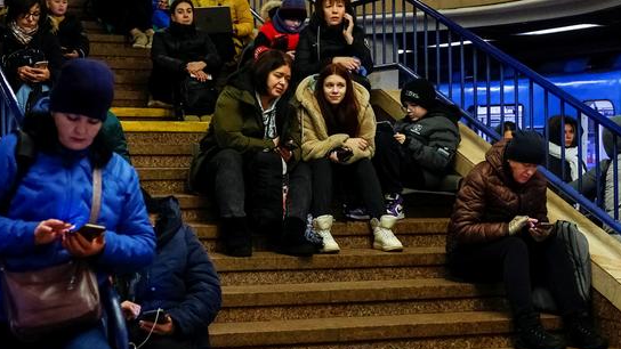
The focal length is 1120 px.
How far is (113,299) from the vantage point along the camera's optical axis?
12.3 feet

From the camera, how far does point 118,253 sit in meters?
3.56

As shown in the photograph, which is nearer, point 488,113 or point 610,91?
point 488,113

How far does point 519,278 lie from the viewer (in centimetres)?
577

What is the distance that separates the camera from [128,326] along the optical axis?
14.9 ft

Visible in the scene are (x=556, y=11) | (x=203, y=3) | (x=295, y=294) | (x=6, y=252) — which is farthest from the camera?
(x=556, y=11)

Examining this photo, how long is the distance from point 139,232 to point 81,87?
55cm

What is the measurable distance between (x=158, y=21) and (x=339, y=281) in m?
4.61

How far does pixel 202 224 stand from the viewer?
654 cm

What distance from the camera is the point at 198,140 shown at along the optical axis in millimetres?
7550

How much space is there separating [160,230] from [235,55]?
4601 millimetres

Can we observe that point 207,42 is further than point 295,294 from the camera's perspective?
Yes

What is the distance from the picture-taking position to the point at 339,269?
627 cm

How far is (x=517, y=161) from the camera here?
5.82 meters

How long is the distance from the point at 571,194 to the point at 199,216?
86.7 inches

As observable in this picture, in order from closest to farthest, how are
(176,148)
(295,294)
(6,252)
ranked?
(6,252), (295,294), (176,148)

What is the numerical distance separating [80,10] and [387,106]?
3.67m

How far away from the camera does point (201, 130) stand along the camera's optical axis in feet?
25.0

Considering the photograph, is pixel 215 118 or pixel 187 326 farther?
pixel 215 118

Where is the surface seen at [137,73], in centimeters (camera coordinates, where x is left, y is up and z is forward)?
(140, 82, 919)

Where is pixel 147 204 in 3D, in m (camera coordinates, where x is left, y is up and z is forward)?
(0.69, -0.13, 4.84)

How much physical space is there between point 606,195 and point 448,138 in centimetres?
108

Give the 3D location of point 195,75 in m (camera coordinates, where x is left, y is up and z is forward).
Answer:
(0.82, 0.71, 8.10)
